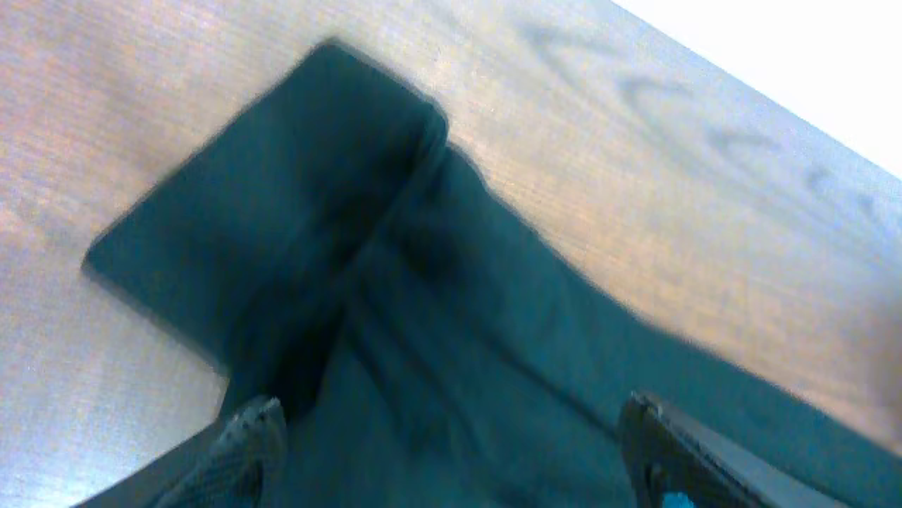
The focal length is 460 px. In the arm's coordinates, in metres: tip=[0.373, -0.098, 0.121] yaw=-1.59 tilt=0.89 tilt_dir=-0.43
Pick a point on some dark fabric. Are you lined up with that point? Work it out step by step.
Dark fabric: pixel (324, 249)
Where the gripper would land if lowered vertically: (323, 414)
Offset right in the picture ~ -0.007 m
Offset up in the picture ~ 0.078 m
Picture right, in the arm's axes = (cos(yaw), sin(yaw)) = (cos(-1.59), sin(-1.59)) = (-0.019, -1.000)
Picture up, in the arm's axes = (-sin(yaw), cos(yaw)) = (1.000, -0.019)
Move = offset right * picture right + offset up * picture up = -0.007 * (-0.019, -1.000) + 0.078 * (1.000, -0.019) = (0.078, 0.006) m
New position = tip + move = (0.373, -0.098) + (0.078, 0.006) = (0.451, -0.092) m
Length of the move = sqrt(0.078**2 + 0.006**2) = 0.078 m
Lined up (within 0.02 m)? 0.078 >= 0.02, so no
